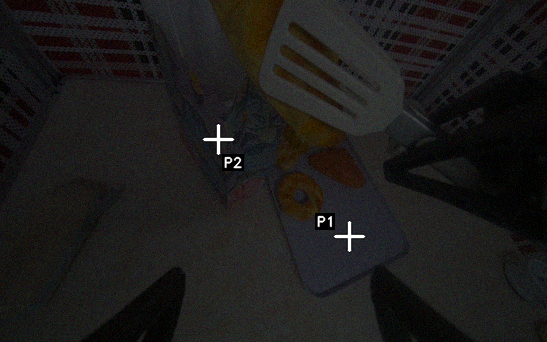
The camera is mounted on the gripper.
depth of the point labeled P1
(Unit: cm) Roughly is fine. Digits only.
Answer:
42
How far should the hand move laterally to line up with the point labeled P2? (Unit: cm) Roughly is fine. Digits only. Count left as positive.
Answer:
7
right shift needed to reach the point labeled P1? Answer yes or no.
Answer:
Yes
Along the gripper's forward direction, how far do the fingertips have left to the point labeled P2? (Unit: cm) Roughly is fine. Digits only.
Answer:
16
